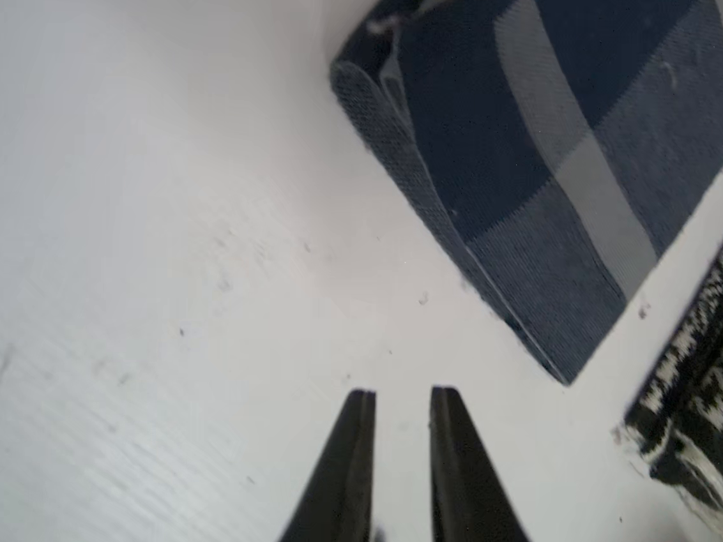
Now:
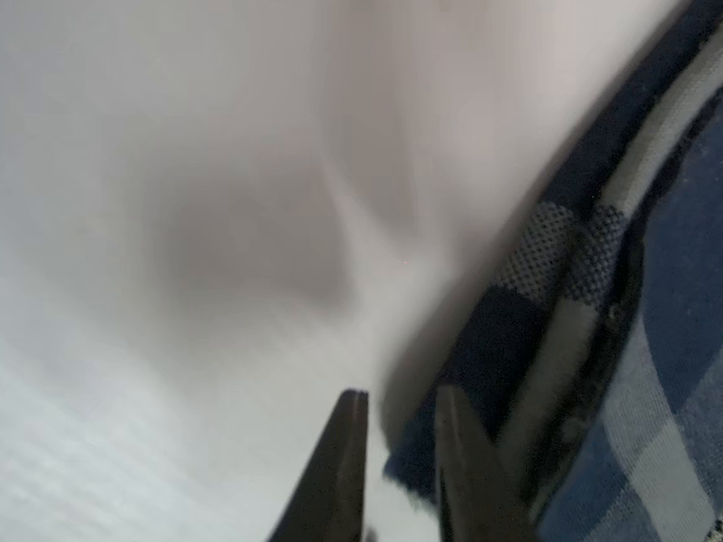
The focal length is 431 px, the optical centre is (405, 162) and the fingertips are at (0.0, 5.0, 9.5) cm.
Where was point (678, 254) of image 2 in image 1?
out of view
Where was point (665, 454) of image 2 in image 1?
[589, 166]
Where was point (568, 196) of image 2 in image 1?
out of view
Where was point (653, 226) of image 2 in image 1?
out of view
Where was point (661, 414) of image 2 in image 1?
[578, 124]
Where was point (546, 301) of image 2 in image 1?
out of view
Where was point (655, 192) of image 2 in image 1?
out of view
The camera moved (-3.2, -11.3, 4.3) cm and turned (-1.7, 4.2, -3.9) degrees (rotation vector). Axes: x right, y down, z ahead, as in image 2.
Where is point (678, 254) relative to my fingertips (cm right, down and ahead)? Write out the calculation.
Match in image 1: out of view, so can't triangulate
Estimated depth ≈ 14.9 cm
Right of the camera ≈ 9.5 cm
Down from the camera ≈ 3.0 cm
Offset = (right, down, depth) - fingertips = (9.5, 3.0, 14.9) - (0.0, 5.0, 9.5) = (9.5, -2.0, 5.4) cm
Would the fingertips close on that exact spot? no
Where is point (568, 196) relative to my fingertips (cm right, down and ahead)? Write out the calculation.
Match in image 1: out of view, so can't triangulate
Estimated depth ≈ 13.5 cm
Right of the camera = (x - centre x) · depth / focal length = (568 - 405) · 13.5 / 431 = 5.1 cm
Down from the camera = (y - centre y) · depth / focal length = (196 - 162) · 13.5 / 431 = 1.1 cm
Offset = (right, down, depth) - fingertips = (5.1, 1.1, 13.5) - (0.0, 5.0, 9.5) = (5.1, -3.9, 4.0) cm
Would the fingertips close on that exact spot? no
